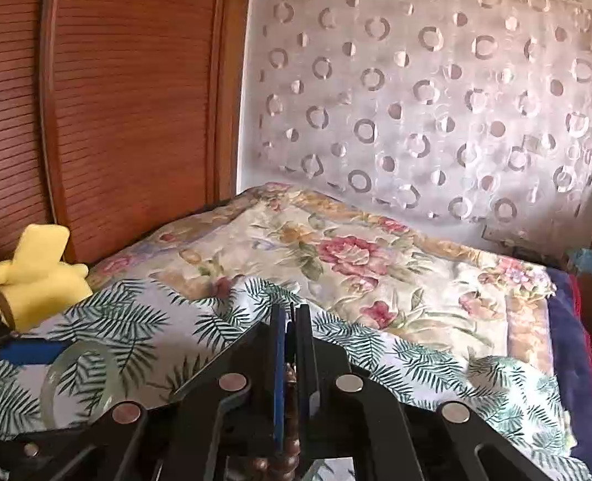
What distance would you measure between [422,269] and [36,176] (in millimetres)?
1243

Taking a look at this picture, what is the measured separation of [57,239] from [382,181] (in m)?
1.835

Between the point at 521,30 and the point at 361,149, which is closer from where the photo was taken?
the point at 521,30

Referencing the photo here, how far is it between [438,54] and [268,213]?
1346 mm

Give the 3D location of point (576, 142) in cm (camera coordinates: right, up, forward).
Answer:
(159.2, 54.1, 137.2)

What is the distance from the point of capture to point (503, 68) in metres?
1.446

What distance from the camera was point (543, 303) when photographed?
3.104ft

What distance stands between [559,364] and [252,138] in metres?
2.223

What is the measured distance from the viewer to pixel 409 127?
6.041ft

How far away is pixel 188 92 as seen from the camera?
112.1 centimetres

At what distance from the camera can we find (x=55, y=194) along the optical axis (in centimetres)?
75.9

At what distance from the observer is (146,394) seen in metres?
0.301

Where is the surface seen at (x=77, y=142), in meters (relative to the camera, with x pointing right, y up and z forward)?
(-0.611, 0.272, 0.779)

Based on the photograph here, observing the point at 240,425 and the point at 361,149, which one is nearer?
the point at 240,425

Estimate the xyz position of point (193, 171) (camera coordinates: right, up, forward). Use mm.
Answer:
(-411, 274, 1299)

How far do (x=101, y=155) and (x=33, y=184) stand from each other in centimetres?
23.3

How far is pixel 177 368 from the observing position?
339 mm

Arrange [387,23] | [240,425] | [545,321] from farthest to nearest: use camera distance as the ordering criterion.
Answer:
1. [387,23]
2. [545,321]
3. [240,425]

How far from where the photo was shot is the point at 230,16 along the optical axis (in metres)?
1.137

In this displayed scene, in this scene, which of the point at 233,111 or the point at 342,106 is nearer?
the point at 342,106

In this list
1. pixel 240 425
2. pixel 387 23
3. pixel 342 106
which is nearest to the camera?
pixel 240 425

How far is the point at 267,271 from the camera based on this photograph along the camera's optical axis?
3.299ft

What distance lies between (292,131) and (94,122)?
5.011 ft
